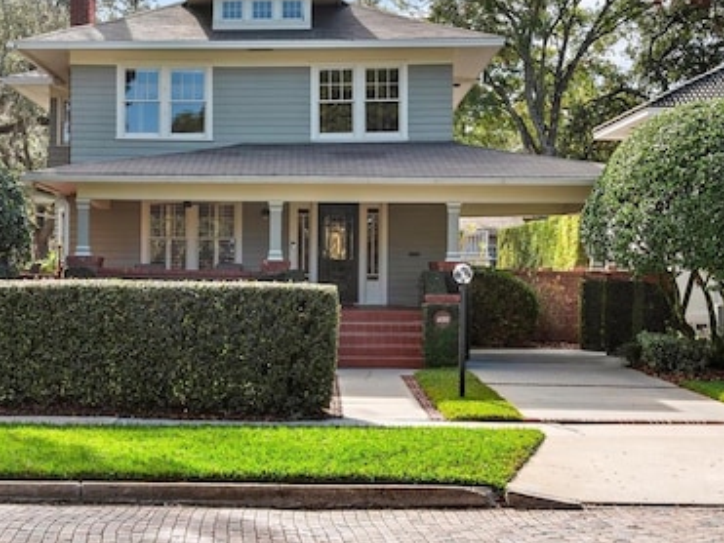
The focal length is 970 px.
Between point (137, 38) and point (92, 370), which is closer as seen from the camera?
point (92, 370)

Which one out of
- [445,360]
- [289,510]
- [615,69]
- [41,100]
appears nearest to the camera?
[289,510]

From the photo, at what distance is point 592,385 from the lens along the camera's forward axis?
46.5ft

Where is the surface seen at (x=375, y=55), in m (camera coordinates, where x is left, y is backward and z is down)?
(-0.27, -19.60, -4.40)

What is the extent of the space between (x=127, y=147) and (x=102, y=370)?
386 inches

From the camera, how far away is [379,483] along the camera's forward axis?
7.62 meters

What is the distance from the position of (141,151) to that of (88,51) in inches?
88.8

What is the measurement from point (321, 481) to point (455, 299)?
28.3 feet

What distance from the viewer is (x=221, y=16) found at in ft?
65.9

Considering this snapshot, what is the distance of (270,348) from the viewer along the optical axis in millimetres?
10683

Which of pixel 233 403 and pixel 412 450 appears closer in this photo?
pixel 412 450

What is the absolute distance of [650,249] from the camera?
14538 millimetres

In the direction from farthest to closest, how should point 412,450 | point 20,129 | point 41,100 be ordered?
1. point 20,129
2. point 41,100
3. point 412,450

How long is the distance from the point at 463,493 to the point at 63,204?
17.0 metres

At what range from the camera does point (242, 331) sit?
1066 centimetres

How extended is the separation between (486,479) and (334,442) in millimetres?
1781

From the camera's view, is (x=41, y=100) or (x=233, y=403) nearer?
(x=233, y=403)

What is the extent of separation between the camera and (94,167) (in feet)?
57.5

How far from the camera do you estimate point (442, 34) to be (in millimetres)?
19628

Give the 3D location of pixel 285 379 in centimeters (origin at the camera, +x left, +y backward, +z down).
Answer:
(85, -1073, 119)

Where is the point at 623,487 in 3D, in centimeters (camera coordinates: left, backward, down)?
(-210, -802, 173)

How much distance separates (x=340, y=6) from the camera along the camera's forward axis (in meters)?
21.6

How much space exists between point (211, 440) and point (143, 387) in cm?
204
